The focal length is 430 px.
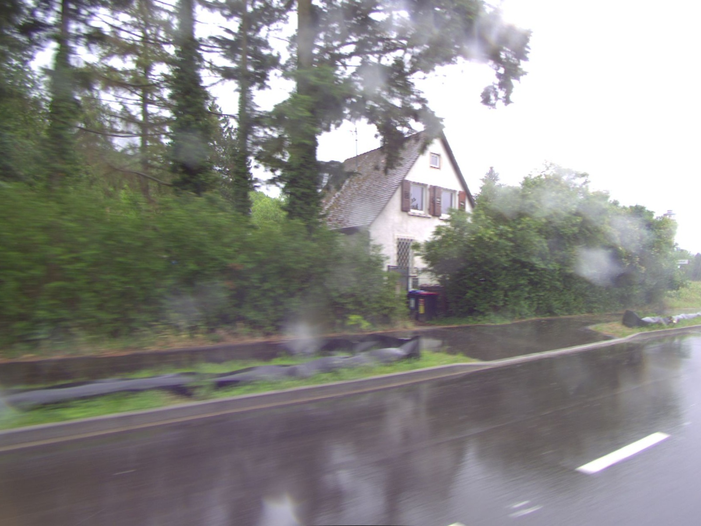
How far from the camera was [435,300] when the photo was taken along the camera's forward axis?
16.2 meters

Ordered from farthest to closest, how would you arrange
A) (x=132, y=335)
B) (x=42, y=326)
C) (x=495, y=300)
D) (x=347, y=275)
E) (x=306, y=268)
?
(x=495, y=300), (x=347, y=275), (x=306, y=268), (x=132, y=335), (x=42, y=326)

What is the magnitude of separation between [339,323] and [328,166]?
4841 mm

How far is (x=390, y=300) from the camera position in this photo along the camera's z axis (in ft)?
38.2

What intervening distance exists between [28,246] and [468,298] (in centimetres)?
1158

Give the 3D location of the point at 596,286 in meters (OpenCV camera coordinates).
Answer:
(10.07, 0.92, 17.36)

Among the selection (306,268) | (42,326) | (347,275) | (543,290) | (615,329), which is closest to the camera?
(42,326)

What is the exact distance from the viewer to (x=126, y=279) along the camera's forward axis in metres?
8.16

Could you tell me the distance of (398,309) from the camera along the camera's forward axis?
11895 millimetres

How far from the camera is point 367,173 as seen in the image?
23.4 metres

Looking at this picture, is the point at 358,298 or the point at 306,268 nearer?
the point at 306,268

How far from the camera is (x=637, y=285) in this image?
18.7 meters

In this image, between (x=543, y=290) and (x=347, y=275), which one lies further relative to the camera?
(x=543, y=290)

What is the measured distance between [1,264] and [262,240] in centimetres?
433

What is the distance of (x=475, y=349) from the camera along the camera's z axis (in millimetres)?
13657

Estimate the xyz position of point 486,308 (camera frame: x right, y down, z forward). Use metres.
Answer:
(4.45, 1.44, 14.01)

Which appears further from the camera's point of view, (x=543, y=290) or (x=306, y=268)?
(x=543, y=290)

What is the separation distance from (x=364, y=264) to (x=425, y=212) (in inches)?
434

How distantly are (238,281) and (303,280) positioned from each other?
1726 millimetres

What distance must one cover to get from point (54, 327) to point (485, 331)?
37.6 ft

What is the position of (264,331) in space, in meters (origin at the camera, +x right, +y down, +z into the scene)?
(-1.92, 1.47, 9.76)

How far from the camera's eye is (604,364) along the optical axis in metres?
17.2

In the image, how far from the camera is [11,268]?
7171mm
